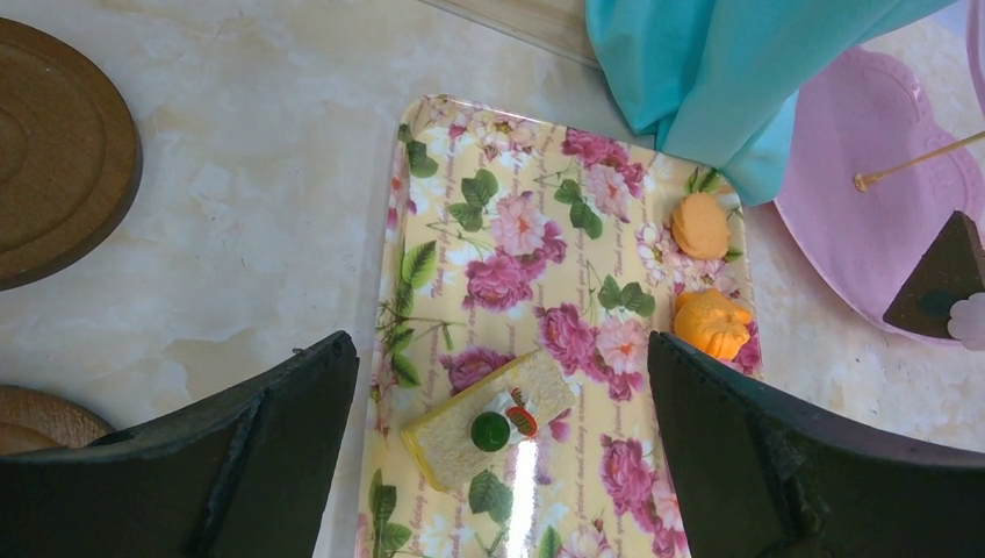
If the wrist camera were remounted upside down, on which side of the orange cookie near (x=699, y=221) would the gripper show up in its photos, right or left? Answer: right
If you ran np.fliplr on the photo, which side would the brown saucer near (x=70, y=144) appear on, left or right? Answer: right
